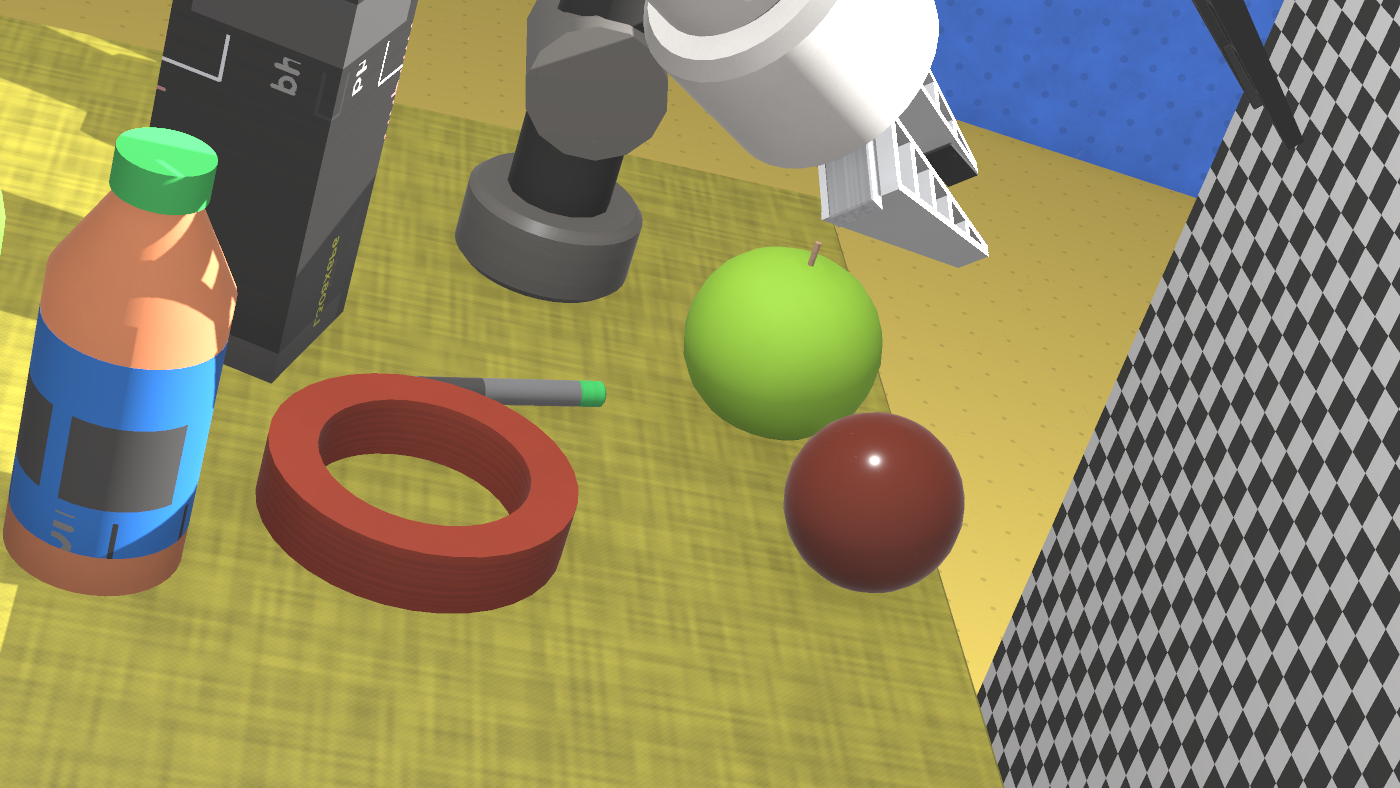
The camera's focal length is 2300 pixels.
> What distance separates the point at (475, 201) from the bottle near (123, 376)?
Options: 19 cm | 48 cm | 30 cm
30 cm
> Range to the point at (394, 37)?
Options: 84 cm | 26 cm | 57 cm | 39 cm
84 cm
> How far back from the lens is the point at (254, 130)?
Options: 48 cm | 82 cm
82 cm
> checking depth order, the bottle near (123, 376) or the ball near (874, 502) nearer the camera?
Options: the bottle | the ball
the bottle
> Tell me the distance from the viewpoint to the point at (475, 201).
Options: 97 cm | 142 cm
97 cm
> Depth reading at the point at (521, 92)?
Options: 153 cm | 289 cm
289 cm
